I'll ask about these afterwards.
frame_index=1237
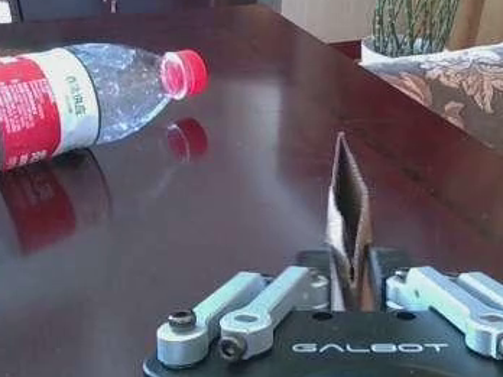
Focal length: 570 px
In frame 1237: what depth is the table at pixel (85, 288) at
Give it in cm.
26.9 centimetres
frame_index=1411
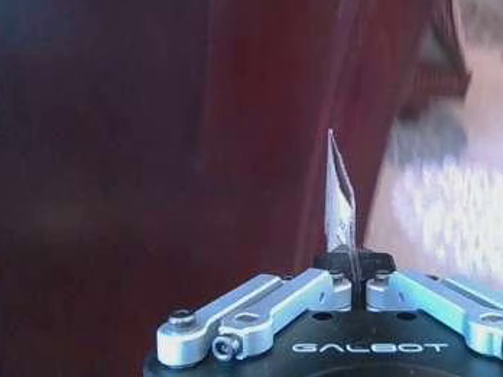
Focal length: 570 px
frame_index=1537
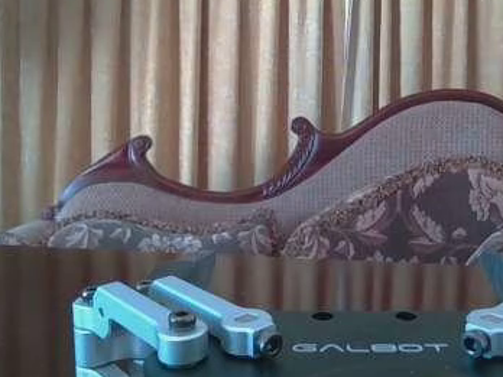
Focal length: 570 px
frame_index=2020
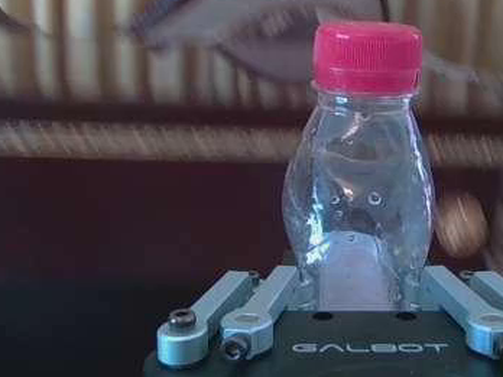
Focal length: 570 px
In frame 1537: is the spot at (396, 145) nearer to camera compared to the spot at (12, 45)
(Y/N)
Y
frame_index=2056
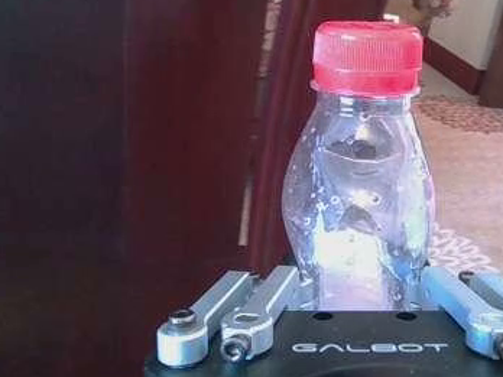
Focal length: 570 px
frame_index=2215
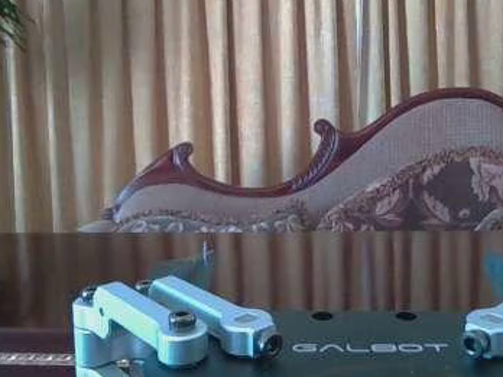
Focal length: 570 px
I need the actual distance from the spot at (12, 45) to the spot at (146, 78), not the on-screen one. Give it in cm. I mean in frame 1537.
63.5 centimetres
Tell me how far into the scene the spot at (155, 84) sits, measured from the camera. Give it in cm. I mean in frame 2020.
43.9 centimetres
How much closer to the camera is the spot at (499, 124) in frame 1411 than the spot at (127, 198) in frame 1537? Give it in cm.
62.1 centimetres
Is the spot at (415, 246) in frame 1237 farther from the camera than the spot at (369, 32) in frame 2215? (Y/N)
N
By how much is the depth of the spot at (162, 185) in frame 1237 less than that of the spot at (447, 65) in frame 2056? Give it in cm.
172.5 centimetres
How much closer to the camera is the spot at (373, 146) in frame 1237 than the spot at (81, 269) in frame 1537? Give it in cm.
35.1 centimetres
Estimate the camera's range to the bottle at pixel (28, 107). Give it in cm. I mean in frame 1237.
32.1 centimetres
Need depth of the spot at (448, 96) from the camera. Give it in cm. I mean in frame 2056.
187.7 centimetres
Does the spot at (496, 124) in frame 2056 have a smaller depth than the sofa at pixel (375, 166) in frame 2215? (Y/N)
Y
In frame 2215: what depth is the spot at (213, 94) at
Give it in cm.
279.7 centimetres
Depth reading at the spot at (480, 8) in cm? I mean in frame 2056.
187.0 centimetres
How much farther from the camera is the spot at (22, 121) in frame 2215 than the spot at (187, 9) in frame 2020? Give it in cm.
106.2 centimetres
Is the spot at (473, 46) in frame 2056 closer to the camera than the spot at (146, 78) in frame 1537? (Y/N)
Y
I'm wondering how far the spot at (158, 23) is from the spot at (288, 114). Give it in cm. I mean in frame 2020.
166.2 centimetres
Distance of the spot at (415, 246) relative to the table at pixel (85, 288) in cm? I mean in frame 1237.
15.9 centimetres
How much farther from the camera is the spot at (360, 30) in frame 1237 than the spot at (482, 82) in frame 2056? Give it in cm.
97.0 centimetres
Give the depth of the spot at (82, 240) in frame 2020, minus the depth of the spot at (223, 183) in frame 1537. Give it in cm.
-208.6 centimetres
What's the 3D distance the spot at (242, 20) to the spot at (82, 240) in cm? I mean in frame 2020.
140.1 centimetres
